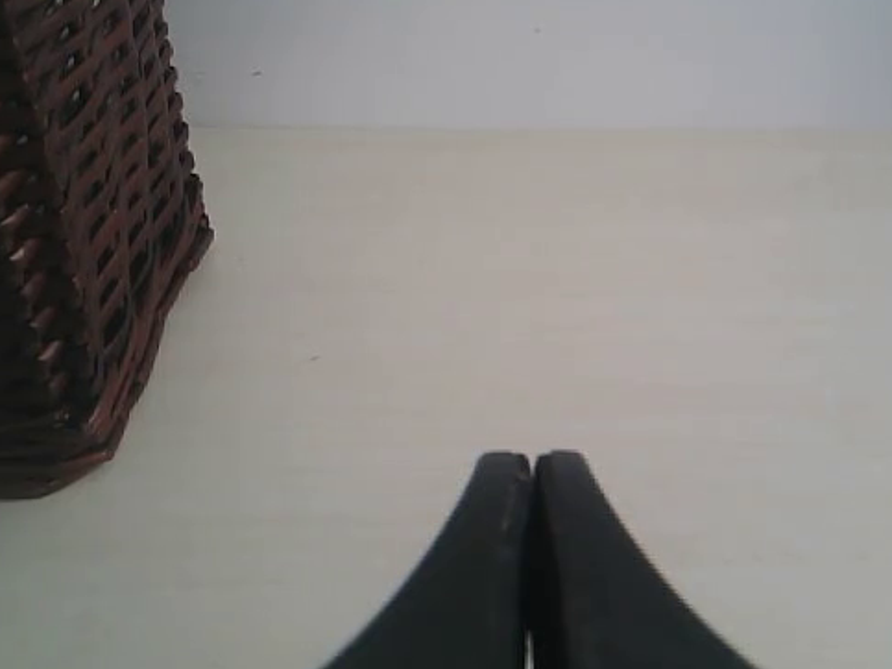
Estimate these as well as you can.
left or right to line up w/ the basket at x=52, y=172?
left

From the fingertips, how far forward (along the gripper axis) is the basket at x=52, y=172, in inches? Roughly is fine. Leave out the unit.
9

